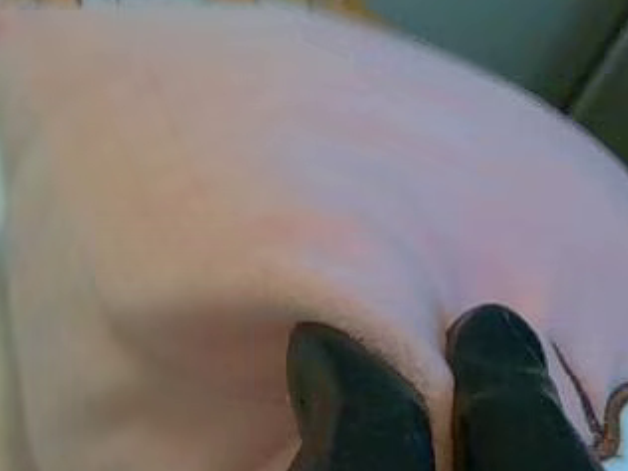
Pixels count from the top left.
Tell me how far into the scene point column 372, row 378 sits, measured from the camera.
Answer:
8.1 cm
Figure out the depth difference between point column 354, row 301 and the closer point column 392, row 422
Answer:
2.7 cm
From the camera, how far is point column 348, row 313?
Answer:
9.7 cm
